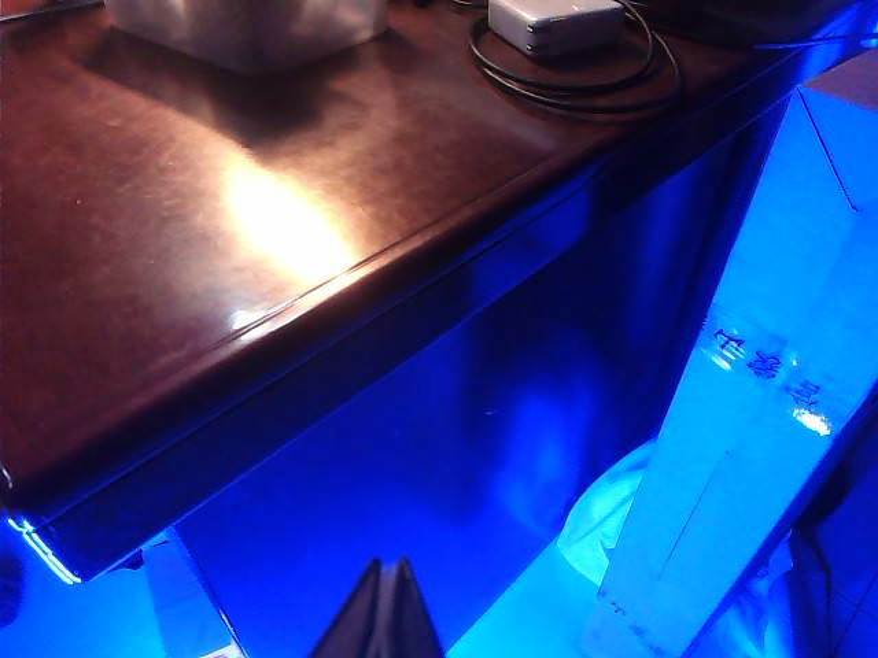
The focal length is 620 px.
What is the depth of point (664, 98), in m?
0.40
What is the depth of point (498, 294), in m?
0.34
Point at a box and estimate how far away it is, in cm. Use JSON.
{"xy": [247, 28], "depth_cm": 42.4}
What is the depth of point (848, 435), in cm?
44.5
